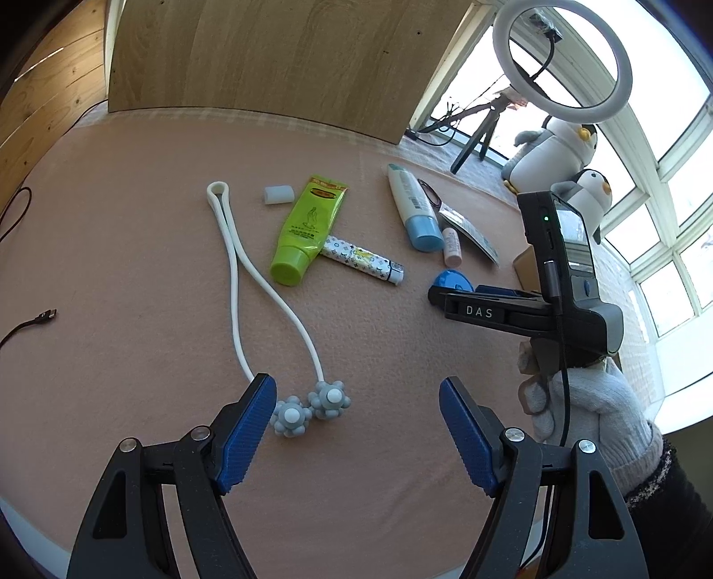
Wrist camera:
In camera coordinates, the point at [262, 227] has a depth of 24 cm.
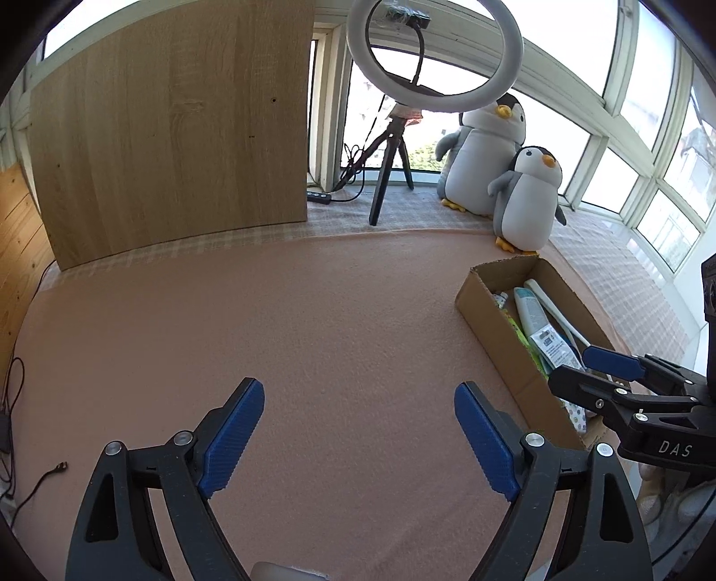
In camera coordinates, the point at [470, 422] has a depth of 9 cm.
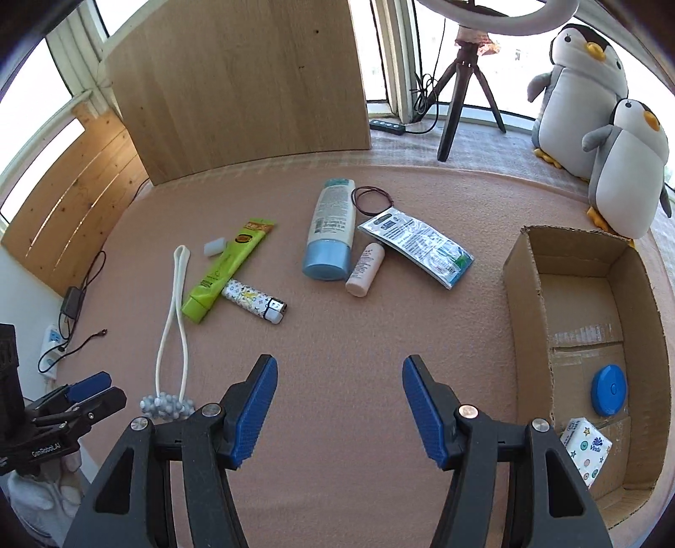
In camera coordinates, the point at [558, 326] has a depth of 18 cm.
